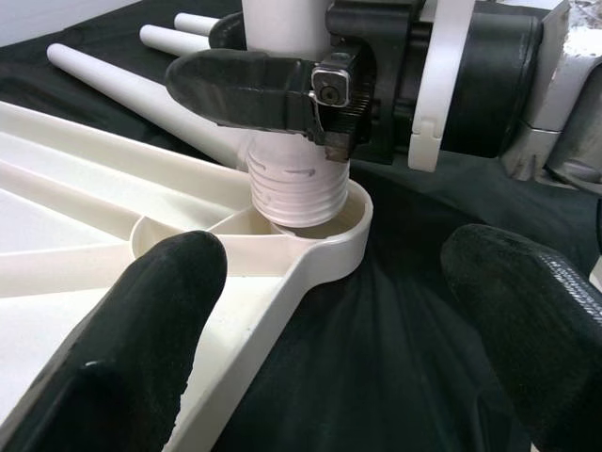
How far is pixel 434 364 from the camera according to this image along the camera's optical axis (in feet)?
0.596

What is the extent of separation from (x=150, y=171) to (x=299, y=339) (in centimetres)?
14.8

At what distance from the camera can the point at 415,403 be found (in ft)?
0.558

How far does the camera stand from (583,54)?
94 millimetres

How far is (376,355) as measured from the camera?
0.188 metres

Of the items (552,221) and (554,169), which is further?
(552,221)

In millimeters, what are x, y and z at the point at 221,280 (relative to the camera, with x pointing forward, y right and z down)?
(99, -21, 14)

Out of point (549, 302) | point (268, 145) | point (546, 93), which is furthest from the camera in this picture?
point (268, 145)

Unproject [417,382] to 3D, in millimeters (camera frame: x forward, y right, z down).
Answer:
(176, 53, 73)

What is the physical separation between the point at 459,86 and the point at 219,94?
75mm

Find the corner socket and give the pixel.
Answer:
[329,221]

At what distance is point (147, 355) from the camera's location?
6.1 centimetres

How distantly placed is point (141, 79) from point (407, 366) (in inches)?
11.74

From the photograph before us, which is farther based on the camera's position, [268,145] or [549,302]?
[268,145]

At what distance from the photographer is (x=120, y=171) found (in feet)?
0.877

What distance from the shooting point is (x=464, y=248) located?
0.090 metres

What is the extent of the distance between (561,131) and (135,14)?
579 mm

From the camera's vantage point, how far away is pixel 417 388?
17.5cm
